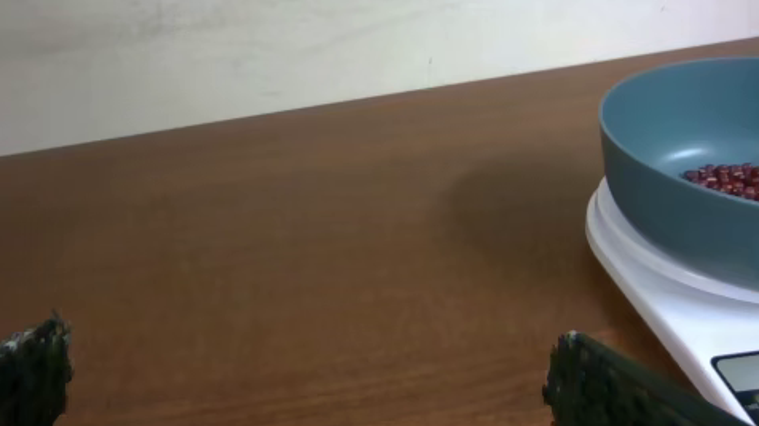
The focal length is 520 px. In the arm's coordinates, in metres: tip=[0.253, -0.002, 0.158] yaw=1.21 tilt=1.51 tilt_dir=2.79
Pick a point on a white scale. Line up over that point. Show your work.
White scale: pixel (743, 337)
Spot straight below the gripper: below the image
Offset right in the image ≈ 0.183 m
Offset up in the image ≈ 0.110 m
Image right, in the arm's axes = (cos(yaw), sin(yaw)) = (cos(1.21), sin(1.21)) = (0.353, 0.936)
Image up, in the arm's axes = (-sin(yaw), cos(yaw)) = (-0.936, 0.353)
Move = offset right × image right + offset up × image up = 0.183 × (0.353, 0.936) + 0.110 × (-0.936, 0.353) = (-0.038, 0.210) m
New position = tip + move = (0.253, -0.002) + (-0.038, 0.210) = (0.215, 0.208) m
Length of the move = √((-0.038)² + 0.210²) = 0.213 m
Lined up before moving (within 0.02 m)? 0.213 ≥ 0.02, so no
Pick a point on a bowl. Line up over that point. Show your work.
Bowl: pixel (719, 110)
Spot straight below the gripper: below the image
Offset right in the image ≈ 0.248 m
Offset up in the image ≈ 0.242 m
Image right, in the arm's axes = (cos(yaw), sin(yaw)) = (cos(1.21), sin(1.21)) = (0.353, 0.936)
Image up, in the arm's axes = (-sin(yaw), cos(yaw)) = (-0.936, 0.353)
Move = offset right × image right + offset up × image up = 0.248 × (0.353, 0.936) + 0.242 × (-0.936, 0.353) = (-0.139, 0.318) m
New position = tip + move = (0.253, -0.002) + (-0.139, 0.318) = (0.114, 0.316) m
Length of the move = √((-0.139)² + 0.318²) = 0.347 m
Lined up before moving (within 0.02 m)? 0.347 ≥ 0.02, so no
